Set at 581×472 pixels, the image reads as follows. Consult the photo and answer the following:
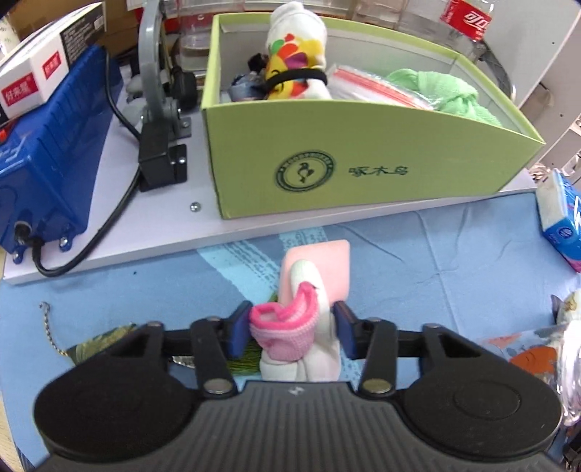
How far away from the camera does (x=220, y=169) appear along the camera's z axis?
0.13 metres

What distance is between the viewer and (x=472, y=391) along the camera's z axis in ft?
0.16

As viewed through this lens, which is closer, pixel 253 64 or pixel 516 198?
pixel 253 64

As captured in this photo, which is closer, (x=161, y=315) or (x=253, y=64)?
(x=161, y=315)

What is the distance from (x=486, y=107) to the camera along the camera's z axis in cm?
21.1

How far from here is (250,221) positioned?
0.571 ft

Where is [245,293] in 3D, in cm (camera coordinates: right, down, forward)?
(-3.4, 3.3, 16.7)

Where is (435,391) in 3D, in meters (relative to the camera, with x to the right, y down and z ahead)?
(0.033, 0.037, 0.052)

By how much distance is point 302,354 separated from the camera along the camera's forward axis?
12.3 cm

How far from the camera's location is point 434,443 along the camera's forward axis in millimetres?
37

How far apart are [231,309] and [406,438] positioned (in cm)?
13.7

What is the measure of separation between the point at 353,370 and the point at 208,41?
29.3 cm

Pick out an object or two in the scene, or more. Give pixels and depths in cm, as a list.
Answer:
- blue mat [436, 254]: 20.3 cm

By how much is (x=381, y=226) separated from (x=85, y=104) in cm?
26.2

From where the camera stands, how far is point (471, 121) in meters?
0.13

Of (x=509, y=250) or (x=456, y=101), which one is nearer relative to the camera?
(x=456, y=101)

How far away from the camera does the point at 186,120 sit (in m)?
0.20

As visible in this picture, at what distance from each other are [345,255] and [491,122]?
0.600 feet
